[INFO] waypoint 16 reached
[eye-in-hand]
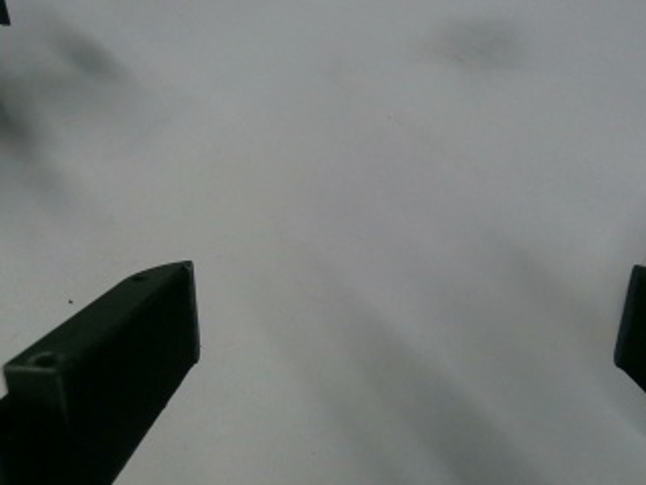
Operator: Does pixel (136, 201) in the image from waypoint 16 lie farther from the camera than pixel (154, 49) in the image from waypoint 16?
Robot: no
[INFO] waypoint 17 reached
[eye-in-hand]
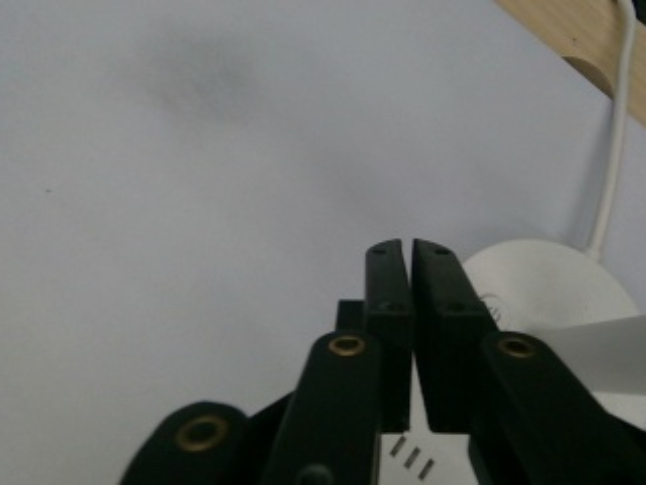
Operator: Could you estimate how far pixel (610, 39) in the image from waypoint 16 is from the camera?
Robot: about 25.4 cm
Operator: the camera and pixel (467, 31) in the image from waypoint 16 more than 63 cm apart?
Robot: no
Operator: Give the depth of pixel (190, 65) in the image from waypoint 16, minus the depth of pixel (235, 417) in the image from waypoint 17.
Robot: 26.3 cm
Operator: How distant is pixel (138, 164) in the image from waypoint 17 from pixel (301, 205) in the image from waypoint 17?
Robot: about 7.7 cm
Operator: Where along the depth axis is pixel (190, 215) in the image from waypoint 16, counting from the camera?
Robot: about 25.3 cm
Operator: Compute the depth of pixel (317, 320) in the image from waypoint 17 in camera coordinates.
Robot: about 19.3 cm
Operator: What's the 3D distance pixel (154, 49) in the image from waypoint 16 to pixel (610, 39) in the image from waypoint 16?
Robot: about 31.7 cm
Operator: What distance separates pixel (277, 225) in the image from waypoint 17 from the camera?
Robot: about 20.4 cm
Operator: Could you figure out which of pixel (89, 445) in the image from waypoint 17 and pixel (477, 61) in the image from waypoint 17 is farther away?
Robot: pixel (477, 61) in the image from waypoint 17
